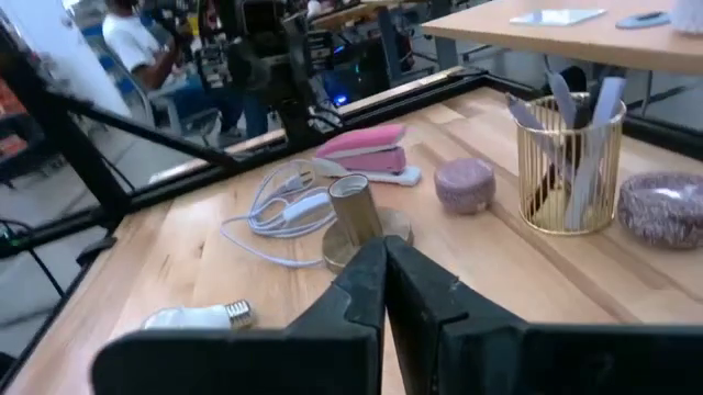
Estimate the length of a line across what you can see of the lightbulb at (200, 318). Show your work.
Physical size: about 9.2 cm
Opposite edges: (142, 325), (254, 312)
Size in pixels = sqrt((254 - 142)^2 + (325 - 312)^2) = 113 px
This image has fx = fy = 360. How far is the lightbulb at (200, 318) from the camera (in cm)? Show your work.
Depth = focal length * physical size / size in pixels = 360 * 9.2 / 113 = 29.3 cm
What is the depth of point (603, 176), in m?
0.286
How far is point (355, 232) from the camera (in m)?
0.351
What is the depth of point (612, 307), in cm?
23.8
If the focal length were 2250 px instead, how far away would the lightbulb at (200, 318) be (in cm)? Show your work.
Depth = focal length * physical size / size in pixels = 2250 * 9.2 / 113 = 183.2 cm
